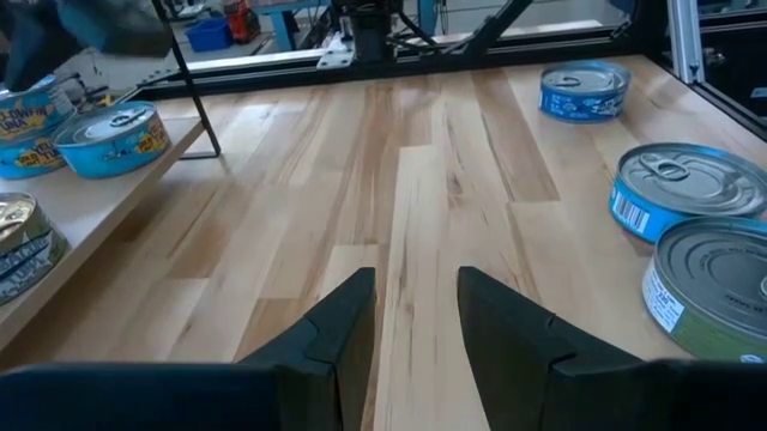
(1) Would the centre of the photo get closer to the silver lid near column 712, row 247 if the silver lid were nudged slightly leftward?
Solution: yes
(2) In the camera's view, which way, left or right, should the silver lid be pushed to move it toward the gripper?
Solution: left
